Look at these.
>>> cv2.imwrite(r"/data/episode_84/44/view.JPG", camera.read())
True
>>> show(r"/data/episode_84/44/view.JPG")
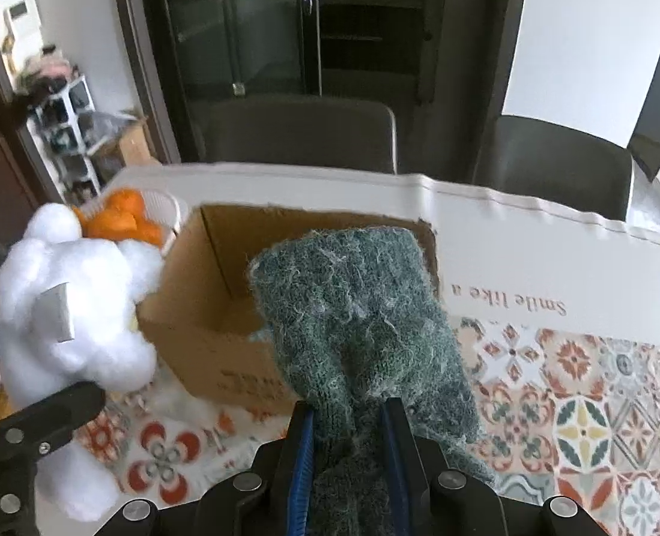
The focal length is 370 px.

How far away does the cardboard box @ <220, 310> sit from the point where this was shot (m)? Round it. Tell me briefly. The cardboard box @ <220, 310> sits 0.43 metres from the camera.
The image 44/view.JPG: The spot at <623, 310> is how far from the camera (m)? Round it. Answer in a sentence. Looking through the camera, the spot at <623, 310> is about 0.43 metres away.
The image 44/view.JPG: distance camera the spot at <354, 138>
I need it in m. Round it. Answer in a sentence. The estimated depth of the spot at <354, 138> from the camera is 0.64 metres.
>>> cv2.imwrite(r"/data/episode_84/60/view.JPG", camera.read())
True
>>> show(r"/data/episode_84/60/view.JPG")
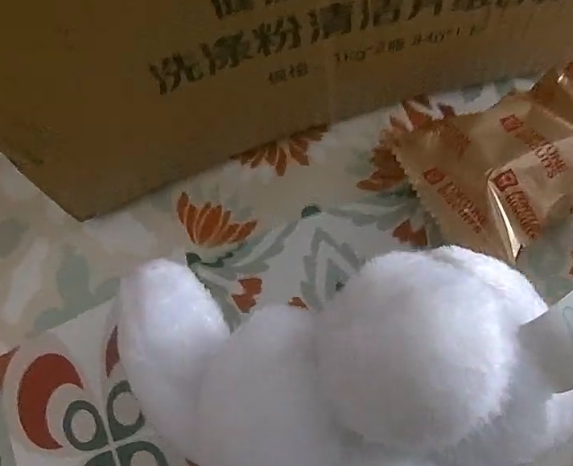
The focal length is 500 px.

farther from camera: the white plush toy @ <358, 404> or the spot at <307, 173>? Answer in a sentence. Looking at the white plush toy @ <358, 404> and the spot at <307, 173>, the one further back is the spot at <307, 173>.
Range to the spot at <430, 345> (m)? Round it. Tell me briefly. The spot at <430, 345> sits 0.08 metres from the camera.
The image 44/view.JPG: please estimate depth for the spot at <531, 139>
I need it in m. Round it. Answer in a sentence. By my estimate, the spot at <531, 139> is 0.62 metres from the camera.
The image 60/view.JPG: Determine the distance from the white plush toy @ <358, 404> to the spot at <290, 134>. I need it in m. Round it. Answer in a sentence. A string stretched from the white plush toy @ <358, 404> to the spot at <290, 134> would measure 0.12 metres.
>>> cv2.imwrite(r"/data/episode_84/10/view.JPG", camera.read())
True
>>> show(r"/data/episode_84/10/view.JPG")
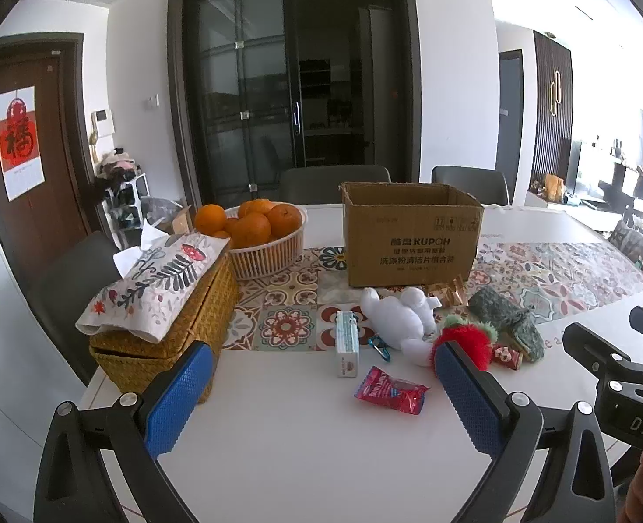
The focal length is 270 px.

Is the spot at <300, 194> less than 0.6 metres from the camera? nope
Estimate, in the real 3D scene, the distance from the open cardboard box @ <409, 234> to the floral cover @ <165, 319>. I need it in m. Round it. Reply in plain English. Straight-line distance, the open cardboard box @ <409, 234> to the floral cover @ <165, 319>: 0.36 metres.
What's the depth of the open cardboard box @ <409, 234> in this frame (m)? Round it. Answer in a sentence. The open cardboard box @ <409, 234> is at a depth of 0.41 metres.
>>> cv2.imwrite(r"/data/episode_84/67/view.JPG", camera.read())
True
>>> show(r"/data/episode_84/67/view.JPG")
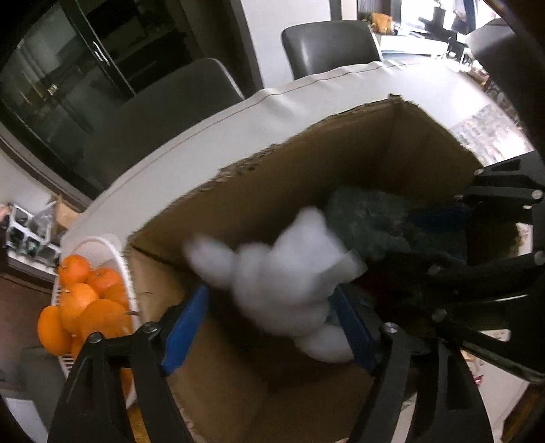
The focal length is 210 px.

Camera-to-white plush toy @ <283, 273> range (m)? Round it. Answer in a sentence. From where the picture was taken, the white plush toy @ <283, 273> is about 0.12 metres away.
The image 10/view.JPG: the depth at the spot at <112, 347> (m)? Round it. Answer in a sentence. Measured from the camera, the spot at <112, 347> is 0.23 metres away.
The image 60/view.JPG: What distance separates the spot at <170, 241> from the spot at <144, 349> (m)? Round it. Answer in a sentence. From the spot at <170, 241> to the spot at <144, 349> it is 0.07 metres.
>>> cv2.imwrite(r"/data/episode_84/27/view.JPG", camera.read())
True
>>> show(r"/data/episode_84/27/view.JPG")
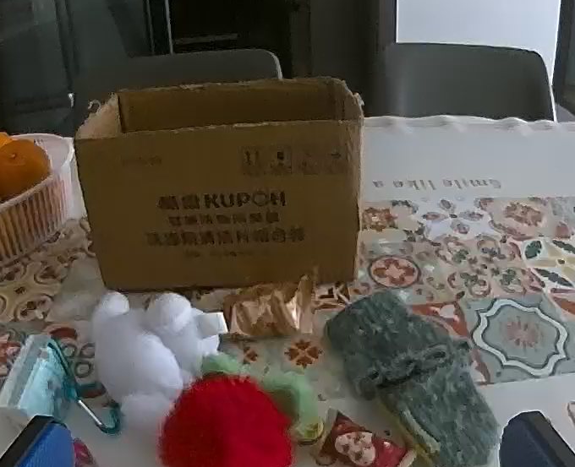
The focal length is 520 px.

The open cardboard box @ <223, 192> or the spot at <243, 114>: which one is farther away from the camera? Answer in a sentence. Measured from the camera, the farther of the open cardboard box @ <223, 192> and the spot at <243, 114> is the spot at <243, 114>.
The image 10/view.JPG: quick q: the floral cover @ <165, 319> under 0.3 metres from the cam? yep
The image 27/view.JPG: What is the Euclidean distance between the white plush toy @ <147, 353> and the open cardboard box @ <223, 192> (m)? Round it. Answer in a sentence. Measured in 3D, the distance from the white plush toy @ <147, 353> to the open cardboard box @ <223, 192> is 0.14 metres.
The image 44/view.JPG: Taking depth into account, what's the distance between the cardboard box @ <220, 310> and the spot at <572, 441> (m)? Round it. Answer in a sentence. In the real scene, the cardboard box @ <220, 310> and the spot at <572, 441> are separated by 0.44 metres, point to point.
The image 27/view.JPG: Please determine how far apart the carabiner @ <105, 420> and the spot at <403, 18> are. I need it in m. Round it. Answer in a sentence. In the real scene, the carabiner @ <105, 420> and the spot at <403, 18> are separated by 1.53 metres, point to point.
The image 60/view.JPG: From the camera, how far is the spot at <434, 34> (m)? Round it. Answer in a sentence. Relative to the camera, the spot at <434, 34> sits at a depth of 0.15 metres.
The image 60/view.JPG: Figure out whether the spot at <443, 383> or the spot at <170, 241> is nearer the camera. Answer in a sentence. Comparing the spot at <170, 241> and the spot at <443, 383>, the smaller distance from the camera belongs to the spot at <443, 383>.
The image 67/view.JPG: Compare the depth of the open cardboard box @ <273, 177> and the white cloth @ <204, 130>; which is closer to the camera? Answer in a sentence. Out of the open cardboard box @ <273, 177> and the white cloth @ <204, 130>, closest to the camera is the open cardboard box.
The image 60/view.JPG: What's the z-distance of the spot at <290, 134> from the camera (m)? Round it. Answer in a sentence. The z-distance from the camera to the spot at <290, 134> is 0.18 metres.
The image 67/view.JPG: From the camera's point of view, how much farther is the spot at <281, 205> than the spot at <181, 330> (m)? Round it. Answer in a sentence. From the viewpoint, the spot at <281, 205> is farther than the spot at <181, 330> by approximately 0.09 metres.
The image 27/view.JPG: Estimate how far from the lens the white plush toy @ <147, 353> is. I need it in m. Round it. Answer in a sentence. The white plush toy @ <147, 353> is at a depth of 0.33 metres.
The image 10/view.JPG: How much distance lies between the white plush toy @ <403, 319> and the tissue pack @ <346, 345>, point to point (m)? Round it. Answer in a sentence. A string stretched from the white plush toy @ <403, 319> to the tissue pack @ <346, 345> would measure 0.09 metres.
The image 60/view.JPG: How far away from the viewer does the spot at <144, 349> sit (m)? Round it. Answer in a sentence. The spot at <144, 349> has a depth from the camera of 0.11 metres.
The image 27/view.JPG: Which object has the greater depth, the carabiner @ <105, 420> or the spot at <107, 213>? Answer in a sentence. Between the carabiner @ <105, 420> and the spot at <107, 213>, the object deeper in the scene is the spot at <107, 213>.
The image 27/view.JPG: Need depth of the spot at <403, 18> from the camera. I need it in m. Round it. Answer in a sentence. The spot at <403, 18> appears at a camera distance of 1.53 metres.
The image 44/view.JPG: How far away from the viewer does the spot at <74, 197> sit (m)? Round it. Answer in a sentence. Relative to the camera, the spot at <74, 197> sits at a depth of 1.71 metres.
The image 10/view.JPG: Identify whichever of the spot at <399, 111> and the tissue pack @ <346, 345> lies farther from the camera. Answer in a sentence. Of the two, the spot at <399, 111> and the tissue pack @ <346, 345>, the farther is the spot at <399, 111>.
